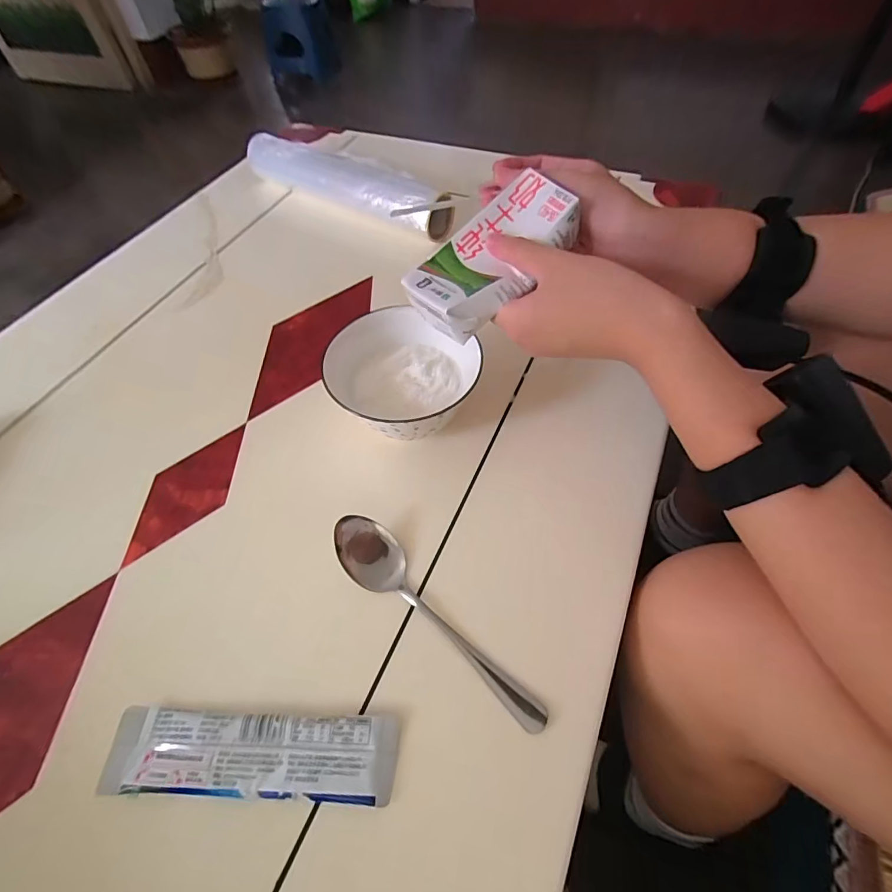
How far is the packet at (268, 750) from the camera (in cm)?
24.7
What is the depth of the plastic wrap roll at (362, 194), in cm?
53.9
